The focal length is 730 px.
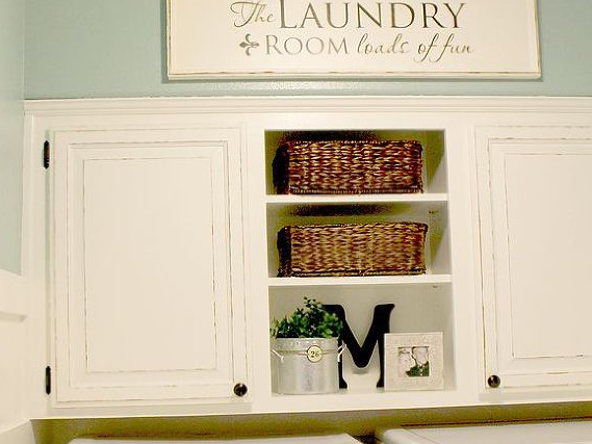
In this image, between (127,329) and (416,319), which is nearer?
(127,329)

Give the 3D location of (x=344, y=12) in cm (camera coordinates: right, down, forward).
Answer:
(14, -60, 214)

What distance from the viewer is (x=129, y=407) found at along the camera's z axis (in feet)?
6.12

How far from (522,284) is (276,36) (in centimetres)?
98

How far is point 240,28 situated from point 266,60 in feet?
0.39

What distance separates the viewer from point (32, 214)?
1.95 m

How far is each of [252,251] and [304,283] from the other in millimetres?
168

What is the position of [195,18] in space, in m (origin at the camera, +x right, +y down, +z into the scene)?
(-0.29, -0.58, 2.09)

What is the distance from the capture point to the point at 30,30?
2072 millimetres

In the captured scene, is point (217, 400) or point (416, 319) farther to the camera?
point (416, 319)

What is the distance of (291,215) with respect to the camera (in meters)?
2.26

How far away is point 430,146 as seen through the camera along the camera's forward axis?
2257mm

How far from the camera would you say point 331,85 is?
2130 mm

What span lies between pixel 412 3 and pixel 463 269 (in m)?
0.79

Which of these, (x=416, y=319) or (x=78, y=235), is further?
(x=416, y=319)

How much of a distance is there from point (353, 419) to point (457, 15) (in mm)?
1238

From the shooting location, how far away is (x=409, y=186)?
6.75 feet

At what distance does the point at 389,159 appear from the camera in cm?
205

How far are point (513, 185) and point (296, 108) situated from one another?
2.11ft

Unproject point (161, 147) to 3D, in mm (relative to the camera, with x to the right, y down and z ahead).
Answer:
(-363, -201, 1964)

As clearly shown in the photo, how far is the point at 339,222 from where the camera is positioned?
228 centimetres
